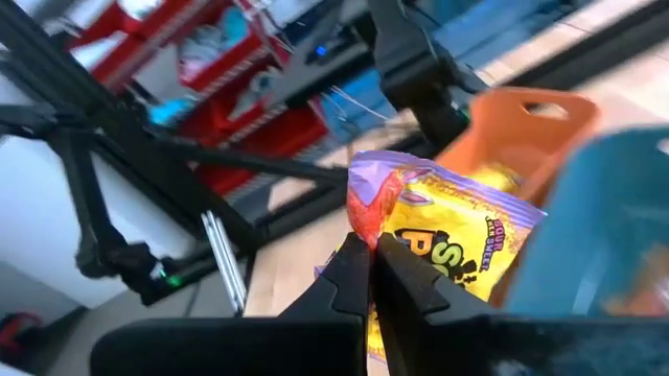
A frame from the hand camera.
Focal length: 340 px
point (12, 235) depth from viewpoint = 2.44 m.
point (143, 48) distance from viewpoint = 1.85 m.
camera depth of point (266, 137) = 2.19 m.
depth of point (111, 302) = 2.81 m.
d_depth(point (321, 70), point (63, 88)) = 0.52 m.
